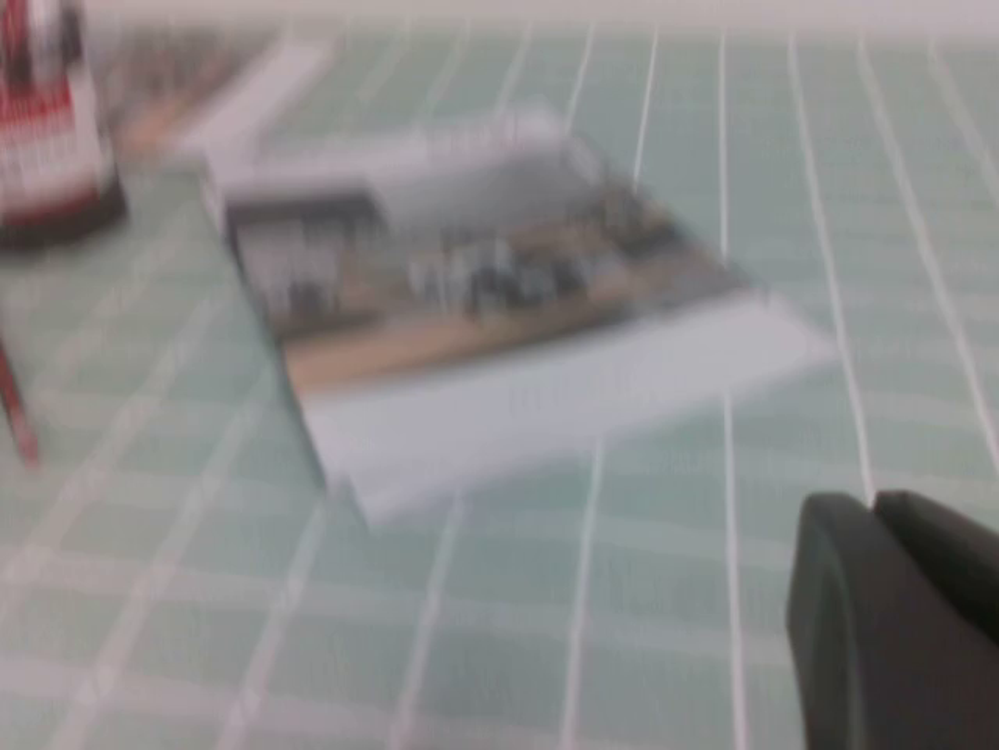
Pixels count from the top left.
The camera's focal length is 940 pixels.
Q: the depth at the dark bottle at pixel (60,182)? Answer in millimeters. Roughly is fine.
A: 479
